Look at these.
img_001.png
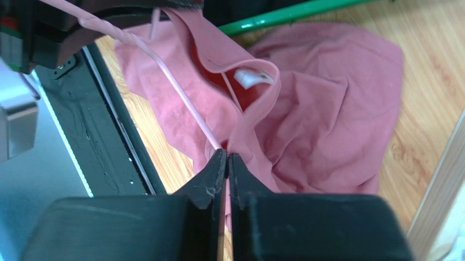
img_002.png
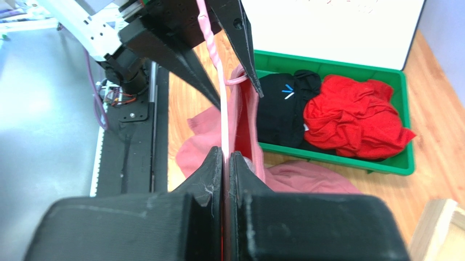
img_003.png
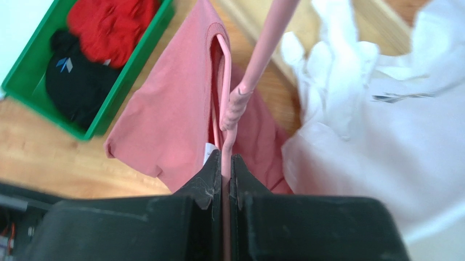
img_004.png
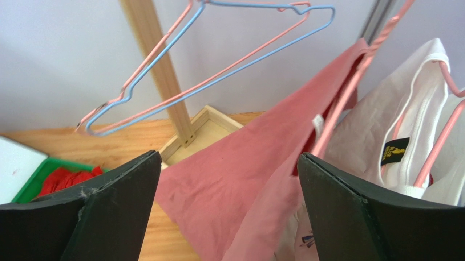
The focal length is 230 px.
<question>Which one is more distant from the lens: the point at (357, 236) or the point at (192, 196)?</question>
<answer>The point at (192, 196).</answer>
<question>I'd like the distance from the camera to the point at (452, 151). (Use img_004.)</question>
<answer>About 11.4 inches.</answer>
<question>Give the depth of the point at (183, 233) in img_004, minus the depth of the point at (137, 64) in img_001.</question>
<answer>6.9 inches.</answer>
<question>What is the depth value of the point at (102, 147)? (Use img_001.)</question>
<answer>About 17.5 inches.</answer>
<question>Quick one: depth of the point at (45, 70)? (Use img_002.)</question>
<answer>About 25.7 inches.</answer>
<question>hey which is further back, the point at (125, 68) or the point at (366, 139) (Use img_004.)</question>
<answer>The point at (125, 68).</answer>
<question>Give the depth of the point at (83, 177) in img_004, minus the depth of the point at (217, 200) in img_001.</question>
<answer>20.2 inches.</answer>
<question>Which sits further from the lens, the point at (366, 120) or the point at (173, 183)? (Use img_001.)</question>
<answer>The point at (173, 183).</answer>
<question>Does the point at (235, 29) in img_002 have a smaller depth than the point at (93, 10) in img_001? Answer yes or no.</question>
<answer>No.</answer>
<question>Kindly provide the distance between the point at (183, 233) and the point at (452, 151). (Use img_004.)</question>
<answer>About 19.9 inches.</answer>
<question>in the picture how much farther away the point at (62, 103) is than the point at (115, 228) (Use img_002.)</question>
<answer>About 22.5 inches.</answer>
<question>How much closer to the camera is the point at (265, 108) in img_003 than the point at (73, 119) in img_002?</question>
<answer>3.6 inches.</answer>
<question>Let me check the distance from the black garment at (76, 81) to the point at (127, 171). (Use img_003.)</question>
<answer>About 8.9 inches.</answer>
